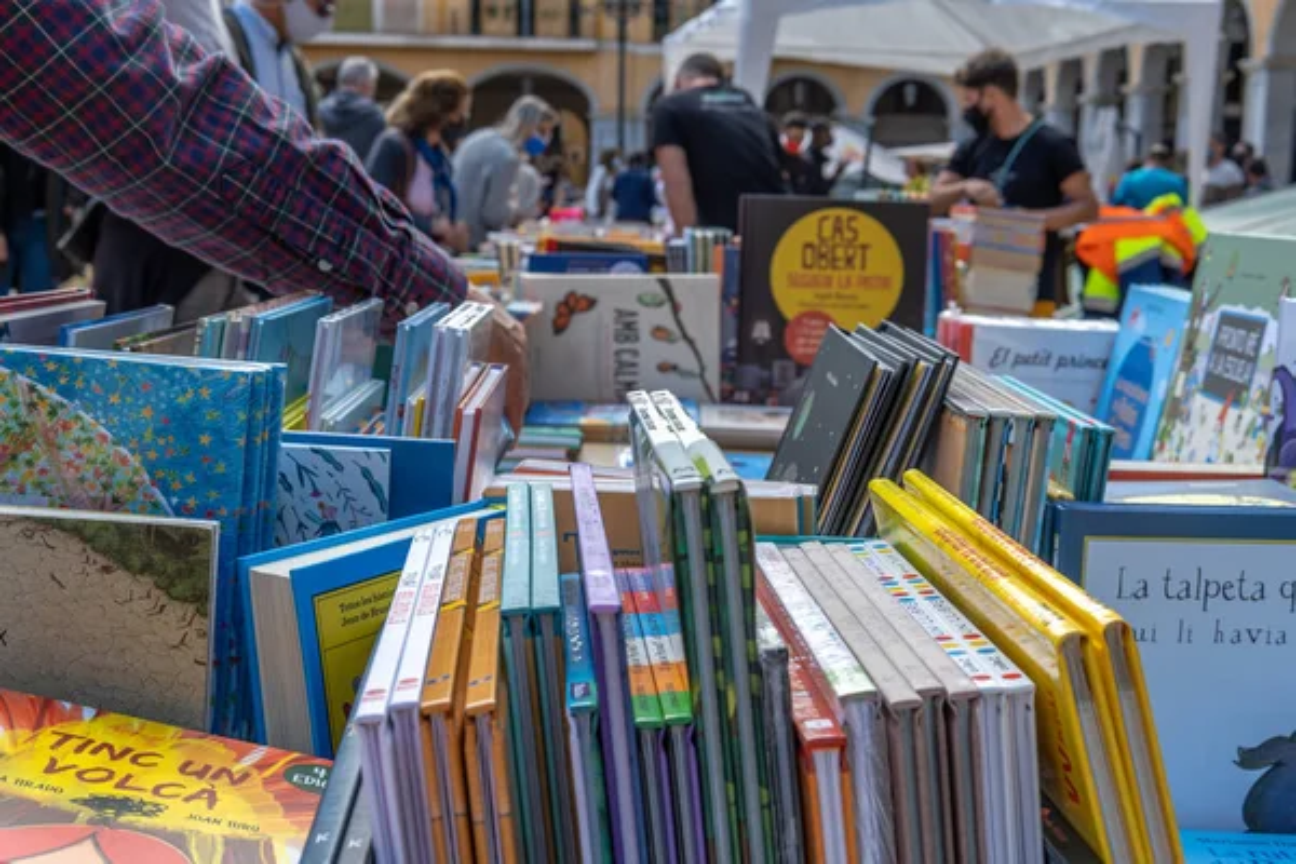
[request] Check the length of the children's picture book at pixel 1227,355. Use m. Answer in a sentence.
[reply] The estimate for the length of the children's picture book at pixel 1227,355 is 0.3 m.
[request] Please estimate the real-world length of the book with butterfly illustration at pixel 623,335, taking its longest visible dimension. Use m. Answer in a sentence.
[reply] From one end to the other, the book with butterfly illustration at pixel 623,335 is roughly 0.3 m.
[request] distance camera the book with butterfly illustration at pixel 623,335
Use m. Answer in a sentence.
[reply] The book with butterfly illustration at pixel 623,335 lies at roughly 2.8 m from the camera.
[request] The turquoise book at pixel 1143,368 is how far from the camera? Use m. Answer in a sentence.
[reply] From the viewpoint of this photo, the turquoise book at pixel 1143,368 is 2.6 m away.
